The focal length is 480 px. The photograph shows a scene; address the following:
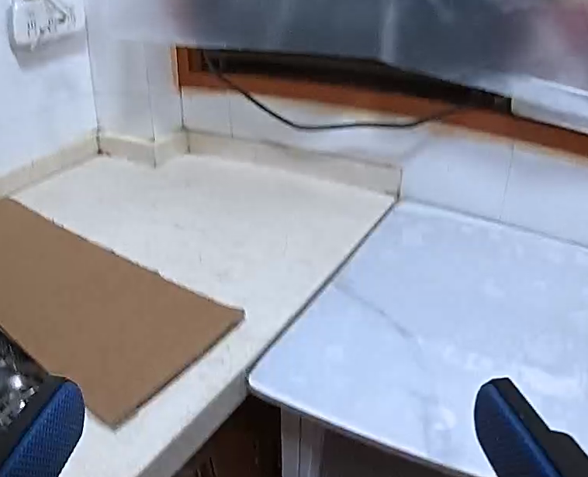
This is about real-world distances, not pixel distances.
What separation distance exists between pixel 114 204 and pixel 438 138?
44.3 centimetres

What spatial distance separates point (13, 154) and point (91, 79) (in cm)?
19.8

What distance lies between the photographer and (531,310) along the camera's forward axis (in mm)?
439

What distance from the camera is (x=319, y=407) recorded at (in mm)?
341

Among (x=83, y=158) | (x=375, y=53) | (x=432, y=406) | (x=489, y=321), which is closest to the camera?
(x=432, y=406)

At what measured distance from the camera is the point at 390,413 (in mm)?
338

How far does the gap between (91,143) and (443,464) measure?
29.86 inches

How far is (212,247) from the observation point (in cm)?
53.2

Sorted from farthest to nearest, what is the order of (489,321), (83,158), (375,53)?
1. (83,158)
2. (375,53)
3. (489,321)

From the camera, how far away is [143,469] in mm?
285

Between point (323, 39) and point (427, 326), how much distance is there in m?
0.358

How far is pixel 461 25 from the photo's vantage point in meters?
0.474

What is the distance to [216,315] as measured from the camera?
41.9cm

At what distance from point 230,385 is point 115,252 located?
0.236 meters

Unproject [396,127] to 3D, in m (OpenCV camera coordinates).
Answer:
(0.136, -0.147, 0.609)

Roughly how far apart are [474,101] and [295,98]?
251 millimetres

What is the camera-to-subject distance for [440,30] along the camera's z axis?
1.596 ft

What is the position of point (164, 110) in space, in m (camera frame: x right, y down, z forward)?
(-0.213, -0.213, 0.753)

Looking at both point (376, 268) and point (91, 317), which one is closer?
point (91, 317)

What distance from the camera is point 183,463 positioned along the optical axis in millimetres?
320

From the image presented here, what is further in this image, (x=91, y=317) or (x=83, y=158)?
(x=83, y=158)

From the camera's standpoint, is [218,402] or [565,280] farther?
[565,280]

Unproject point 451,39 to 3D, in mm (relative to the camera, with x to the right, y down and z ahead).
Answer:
(179, -224, 485)
